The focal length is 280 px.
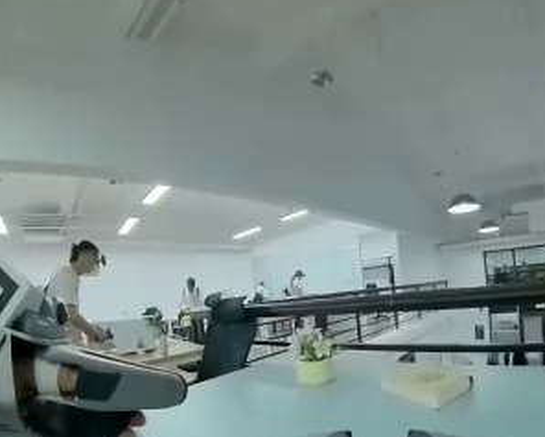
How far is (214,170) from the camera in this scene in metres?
2.823

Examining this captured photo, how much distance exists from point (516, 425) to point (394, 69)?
10.498ft

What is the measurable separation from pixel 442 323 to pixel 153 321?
556.9cm

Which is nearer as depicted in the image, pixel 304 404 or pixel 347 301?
pixel 304 404

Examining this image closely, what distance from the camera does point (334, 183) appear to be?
3.631m

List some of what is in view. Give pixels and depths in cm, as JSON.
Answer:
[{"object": "table", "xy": [343, 395], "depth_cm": 65.6}]

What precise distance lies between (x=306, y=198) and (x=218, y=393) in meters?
2.814

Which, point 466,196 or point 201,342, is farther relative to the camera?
point 466,196

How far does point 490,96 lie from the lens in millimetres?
2803

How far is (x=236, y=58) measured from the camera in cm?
250.0

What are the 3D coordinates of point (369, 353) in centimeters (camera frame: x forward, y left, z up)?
(106.9, -39.9, -58.4)

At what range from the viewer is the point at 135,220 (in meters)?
5.941

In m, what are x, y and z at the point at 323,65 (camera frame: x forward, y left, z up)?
(2.638, -0.389, 1.466)

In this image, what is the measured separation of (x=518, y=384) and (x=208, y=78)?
2.850 meters

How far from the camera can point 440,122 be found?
330.2 centimetres

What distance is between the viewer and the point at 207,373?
1616 mm

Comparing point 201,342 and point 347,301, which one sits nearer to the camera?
point 347,301

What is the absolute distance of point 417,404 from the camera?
19.24 inches
